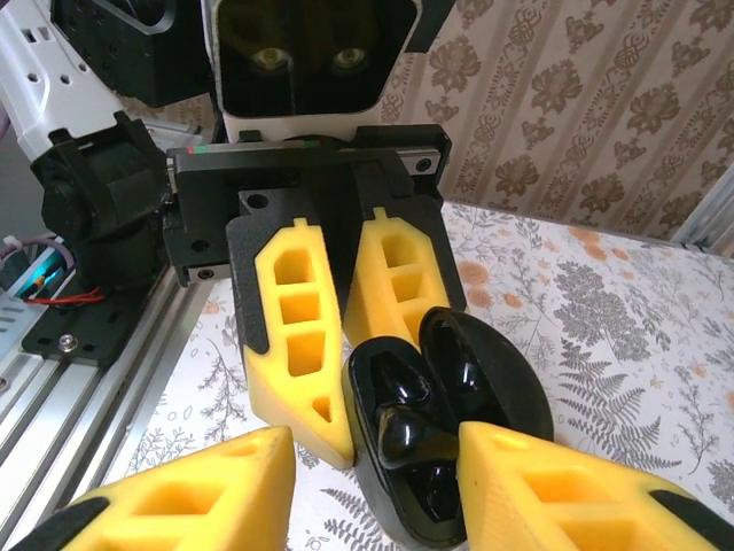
Taking depth into account, what's the distance between the spot at (145, 319) and the spot at (604, 493)? 0.406 m.
If I'm looking through this camera, how far away is the spot at (157, 486)? 0.068 m.
Hey, which is nearer the camera, the spot at (145, 319) or the spot at (694, 206)? The spot at (145, 319).
